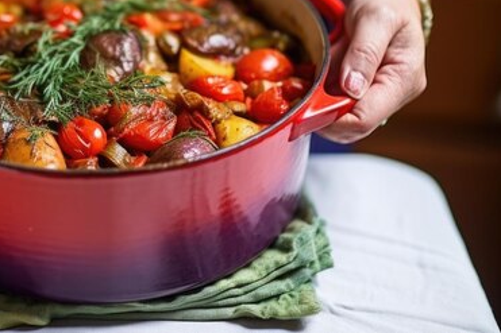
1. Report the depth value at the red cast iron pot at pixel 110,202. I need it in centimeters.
around 83.4 cm
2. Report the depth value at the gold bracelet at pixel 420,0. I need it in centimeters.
around 102.7 cm
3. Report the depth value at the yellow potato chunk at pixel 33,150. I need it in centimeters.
around 88.0 cm
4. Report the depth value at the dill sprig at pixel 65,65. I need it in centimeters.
around 96.1 cm
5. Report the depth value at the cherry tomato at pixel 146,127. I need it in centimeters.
around 90.7 cm
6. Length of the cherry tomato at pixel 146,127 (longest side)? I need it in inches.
around 1.6 in
